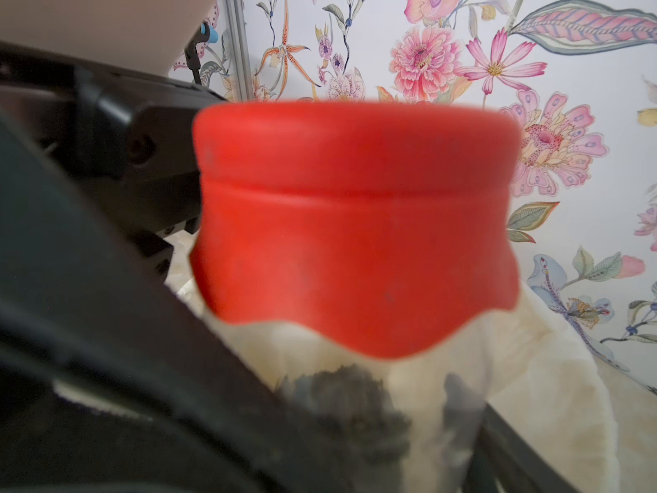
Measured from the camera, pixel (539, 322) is 8 inches away.
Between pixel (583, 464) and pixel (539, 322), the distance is 3 inches.
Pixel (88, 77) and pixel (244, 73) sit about 33 inches from each other.
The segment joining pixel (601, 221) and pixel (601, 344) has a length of 9 inches.
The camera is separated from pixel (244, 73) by 30 inches.
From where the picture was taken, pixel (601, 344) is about 19 inches away.
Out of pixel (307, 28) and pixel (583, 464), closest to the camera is pixel (583, 464).
